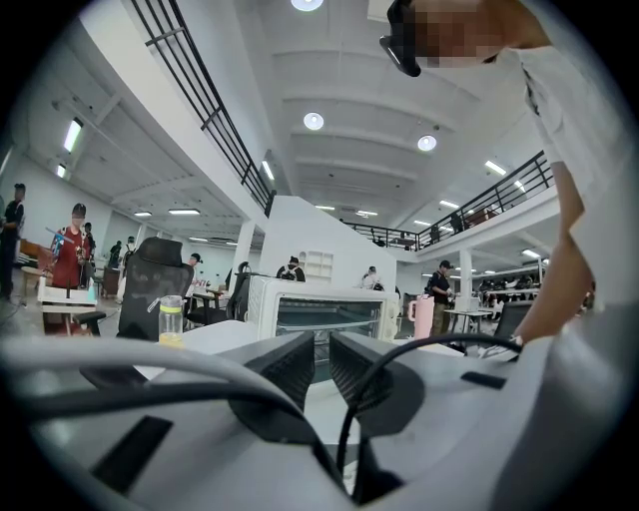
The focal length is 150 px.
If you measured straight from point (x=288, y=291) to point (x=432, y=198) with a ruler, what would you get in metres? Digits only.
7.40
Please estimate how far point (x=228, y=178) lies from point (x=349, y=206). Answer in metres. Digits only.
6.79
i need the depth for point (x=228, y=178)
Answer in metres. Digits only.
2.29
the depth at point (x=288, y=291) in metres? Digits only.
0.26
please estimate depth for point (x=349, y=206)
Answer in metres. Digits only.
8.09
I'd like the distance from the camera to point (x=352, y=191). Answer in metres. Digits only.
6.92
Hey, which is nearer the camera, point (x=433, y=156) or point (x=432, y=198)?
point (x=433, y=156)
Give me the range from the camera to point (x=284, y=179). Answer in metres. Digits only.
5.60
